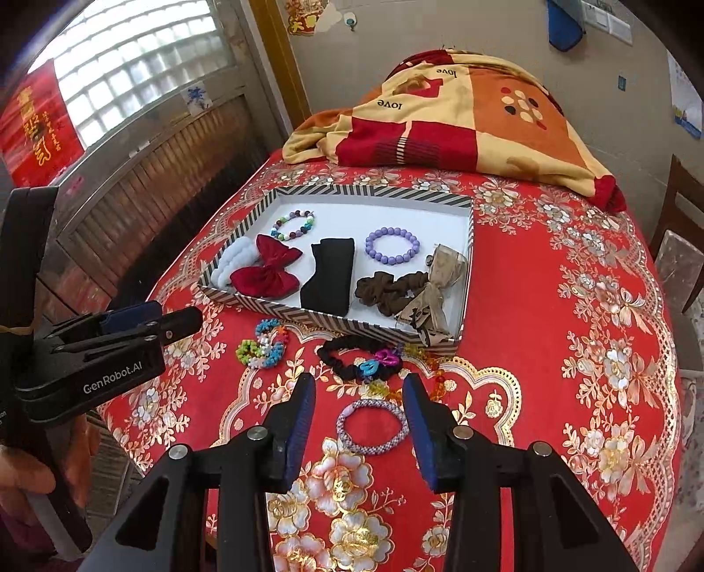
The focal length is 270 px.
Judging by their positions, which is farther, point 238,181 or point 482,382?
point 238,181

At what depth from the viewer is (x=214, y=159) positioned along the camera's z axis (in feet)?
1.846

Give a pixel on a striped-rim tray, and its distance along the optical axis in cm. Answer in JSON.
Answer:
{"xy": [335, 318], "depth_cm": 25.5}

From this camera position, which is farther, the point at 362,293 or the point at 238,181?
the point at 238,181

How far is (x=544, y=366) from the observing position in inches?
8.74

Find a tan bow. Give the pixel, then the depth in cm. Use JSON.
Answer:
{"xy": [434, 291], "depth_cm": 24.6}

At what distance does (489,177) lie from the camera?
1.338 feet

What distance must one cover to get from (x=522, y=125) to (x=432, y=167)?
0.783 ft

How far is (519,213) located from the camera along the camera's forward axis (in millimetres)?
345

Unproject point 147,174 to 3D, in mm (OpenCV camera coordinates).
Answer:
(-450, -300, 404)

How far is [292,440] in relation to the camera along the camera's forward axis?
7.9cm

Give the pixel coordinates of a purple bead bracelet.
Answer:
(393, 244)

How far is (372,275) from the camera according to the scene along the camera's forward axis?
321 mm

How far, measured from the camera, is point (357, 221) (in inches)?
15.04

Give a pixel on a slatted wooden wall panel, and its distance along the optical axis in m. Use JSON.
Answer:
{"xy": [145, 176], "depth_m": 0.402}

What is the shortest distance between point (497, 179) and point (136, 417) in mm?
704

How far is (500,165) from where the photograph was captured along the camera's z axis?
37.8 centimetres

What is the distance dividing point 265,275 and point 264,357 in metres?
0.107

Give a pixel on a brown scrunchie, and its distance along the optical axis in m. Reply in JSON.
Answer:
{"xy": [387, 286], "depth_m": 0.278}

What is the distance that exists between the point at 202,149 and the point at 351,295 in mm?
584

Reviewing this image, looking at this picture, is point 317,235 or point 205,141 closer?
point 317,235

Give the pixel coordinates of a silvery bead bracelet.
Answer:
(372, 423)

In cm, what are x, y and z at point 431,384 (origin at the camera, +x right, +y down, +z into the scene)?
(7.2, 6.8, 23.9)
